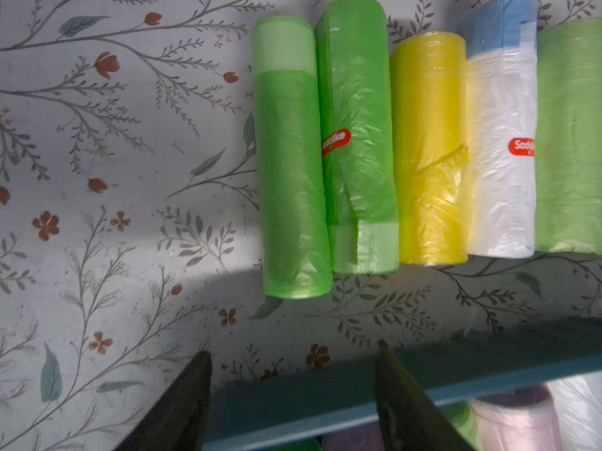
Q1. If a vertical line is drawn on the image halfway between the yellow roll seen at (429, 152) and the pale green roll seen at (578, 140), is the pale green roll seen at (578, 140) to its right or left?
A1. Right.

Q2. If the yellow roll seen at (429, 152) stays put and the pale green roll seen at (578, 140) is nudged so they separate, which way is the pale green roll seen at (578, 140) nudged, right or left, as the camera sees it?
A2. Right.

